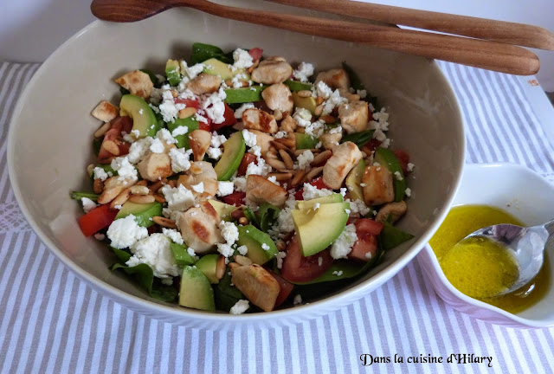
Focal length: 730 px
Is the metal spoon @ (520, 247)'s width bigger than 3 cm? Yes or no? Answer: Yes.
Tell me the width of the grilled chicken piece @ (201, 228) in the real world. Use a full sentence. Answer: In reality, the grilled chicken piece @ (201, 228) is 3.0 cm wide.
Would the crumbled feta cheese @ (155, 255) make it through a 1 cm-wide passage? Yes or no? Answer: No.
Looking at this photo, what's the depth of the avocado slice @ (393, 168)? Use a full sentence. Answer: From where the picture was taken, the avocado slice @ (393, 168) is about 48.1 cm away.
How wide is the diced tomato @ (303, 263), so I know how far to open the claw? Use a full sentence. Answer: The width of the diced tomato @ (303, 263) is 2.8 cm.
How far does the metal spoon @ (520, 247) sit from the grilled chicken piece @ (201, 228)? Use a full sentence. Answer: Taking depth into account, the grilled chicken piece @ (201, 228) and the metal spoon @ (520, 247) are 22.0 cm apart.
